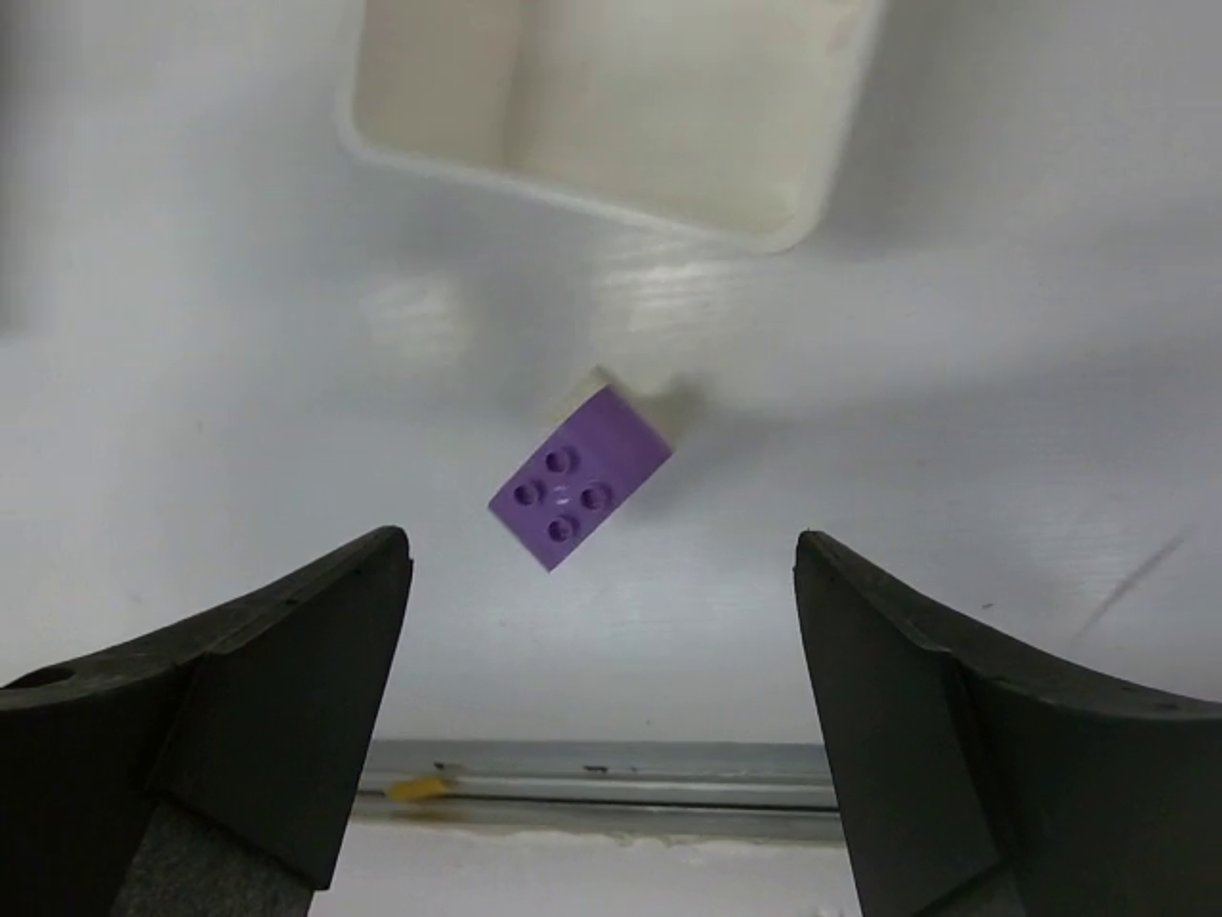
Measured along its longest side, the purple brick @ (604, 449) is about 5.6 cm.
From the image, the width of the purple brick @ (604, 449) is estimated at 2.9 cm.
